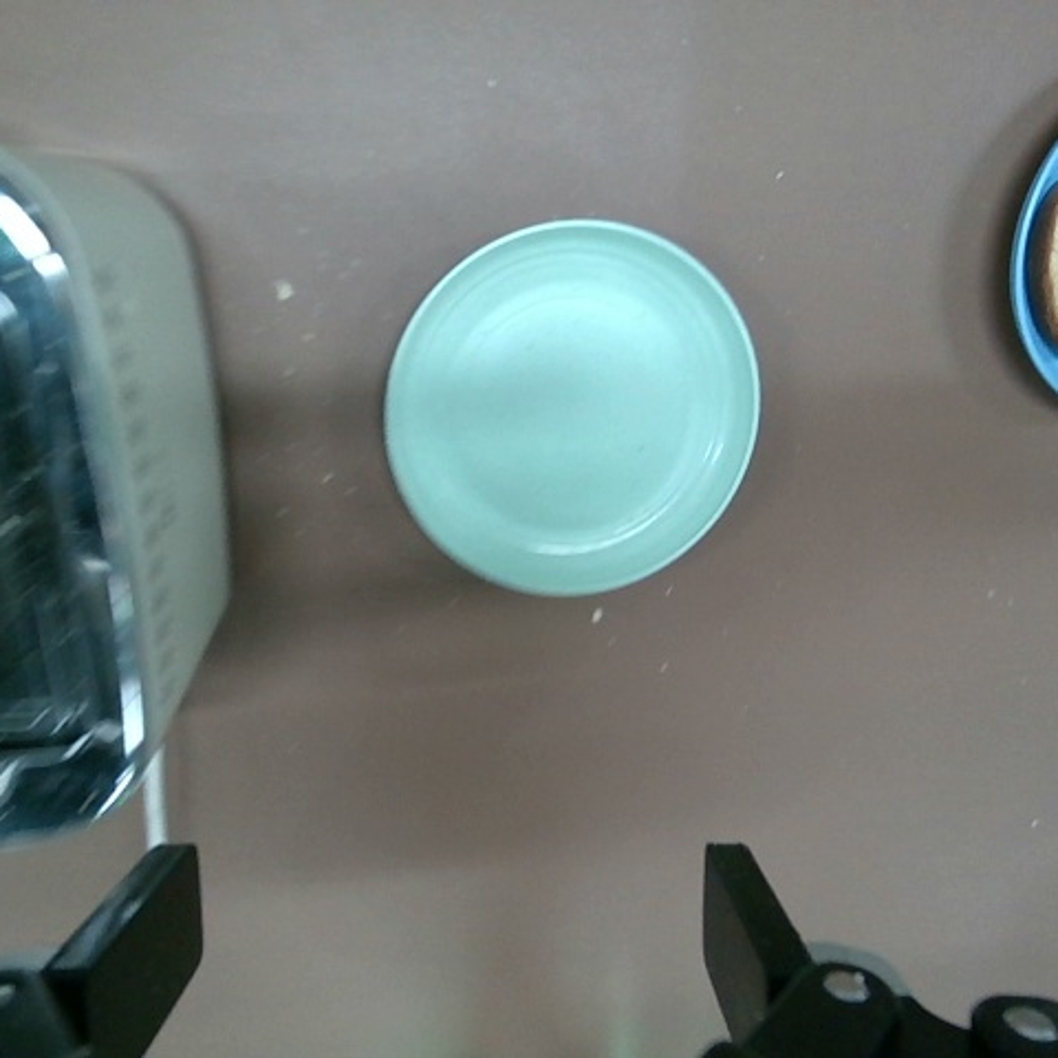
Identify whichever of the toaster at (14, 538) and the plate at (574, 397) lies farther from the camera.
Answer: The plate is farther.
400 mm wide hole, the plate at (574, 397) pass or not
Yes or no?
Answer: Yes.
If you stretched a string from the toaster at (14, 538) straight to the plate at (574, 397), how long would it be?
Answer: Looks like 28.1 cm.
